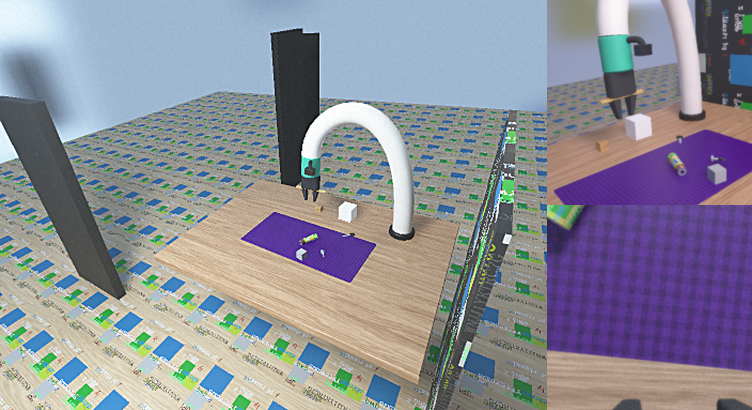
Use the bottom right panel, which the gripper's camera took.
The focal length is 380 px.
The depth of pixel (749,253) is 9.8 in.
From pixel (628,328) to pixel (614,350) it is 0.7 in.
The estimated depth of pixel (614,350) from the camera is 9.7 in.
